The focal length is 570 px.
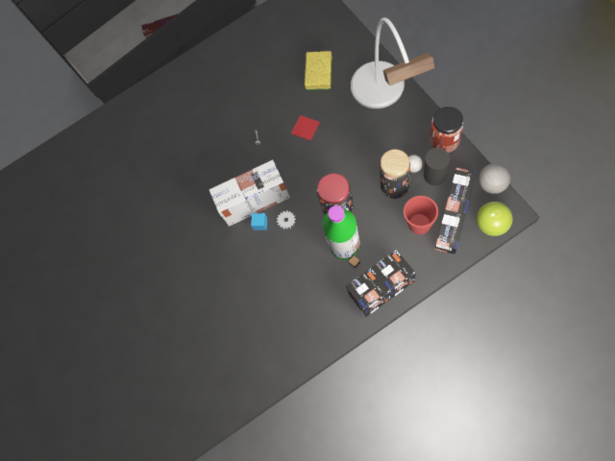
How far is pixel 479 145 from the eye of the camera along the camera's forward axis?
222.0 centimetres

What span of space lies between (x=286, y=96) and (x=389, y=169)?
0.396 m

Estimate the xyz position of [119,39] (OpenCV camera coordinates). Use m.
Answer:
(-0.799, -0.812, 2.443)

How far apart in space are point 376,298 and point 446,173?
1.087ft

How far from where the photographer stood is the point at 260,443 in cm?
197.1

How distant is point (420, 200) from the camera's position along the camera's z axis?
1242mm

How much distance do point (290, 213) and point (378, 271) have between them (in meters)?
0.264

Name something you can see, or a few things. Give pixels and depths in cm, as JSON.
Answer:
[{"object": "sponge", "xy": [318, 71], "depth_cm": 143.2}, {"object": "jar", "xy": [334, 193], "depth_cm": 122.5}, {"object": "block", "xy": [258, 221], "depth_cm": 131.8}, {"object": "box", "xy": [455, 210], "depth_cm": 125.0}]

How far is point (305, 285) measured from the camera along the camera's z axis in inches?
50.53

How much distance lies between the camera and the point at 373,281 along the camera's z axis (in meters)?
1.192

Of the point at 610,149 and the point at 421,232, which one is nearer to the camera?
the point at 421,232

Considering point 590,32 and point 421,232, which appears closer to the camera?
point 421,232

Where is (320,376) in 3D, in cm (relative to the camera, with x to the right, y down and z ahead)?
(4.6, 51.1, 201.7)

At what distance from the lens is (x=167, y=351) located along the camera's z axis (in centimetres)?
127.8

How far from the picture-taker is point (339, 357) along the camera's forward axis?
48.38 inches

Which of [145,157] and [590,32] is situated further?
[590,32]

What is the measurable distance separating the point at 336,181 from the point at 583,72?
1.539 metres

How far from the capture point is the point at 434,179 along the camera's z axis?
1.285m
